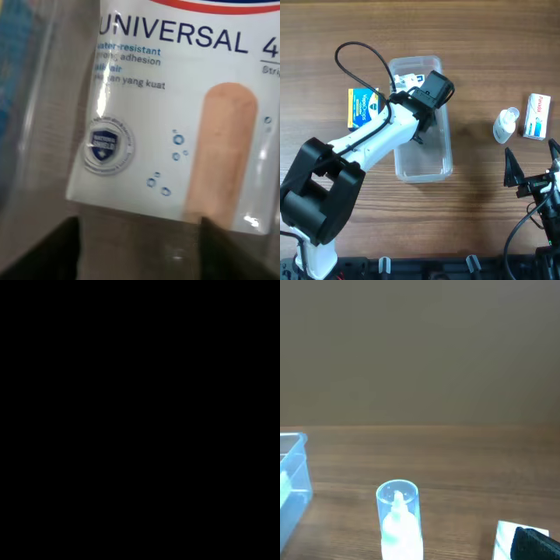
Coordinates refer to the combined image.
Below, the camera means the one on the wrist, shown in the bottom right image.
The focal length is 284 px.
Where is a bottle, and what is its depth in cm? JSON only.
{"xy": [399, 534], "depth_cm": 19.2}
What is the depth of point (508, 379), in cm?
53.3
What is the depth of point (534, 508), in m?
0.355
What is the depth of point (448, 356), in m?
0.537
